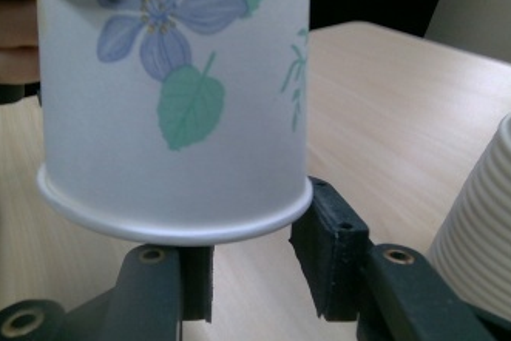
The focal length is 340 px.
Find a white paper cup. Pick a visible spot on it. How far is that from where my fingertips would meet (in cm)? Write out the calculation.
Where the fingertips would meet: pixel (251, 207), depth ~ 11.2 cm
White paper cup: pixel (173, 170), depth ~ 6.7 cm
Ahead = object depth - fingertip depth = 6.7 - 11.2 = -4.5 cm
Right of the fingertips ~ -1.9 cm
Down from the fingertips ~ -1.1 cm
Distance = sqrt(ahead**2 + right**2 + down**2) = sqrt((-4.5)**2 + (-1.9)**2 + (-1.1)**2) = 5.0 cm
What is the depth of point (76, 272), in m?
0.21
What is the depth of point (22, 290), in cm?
20.0
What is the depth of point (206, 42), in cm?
6.1
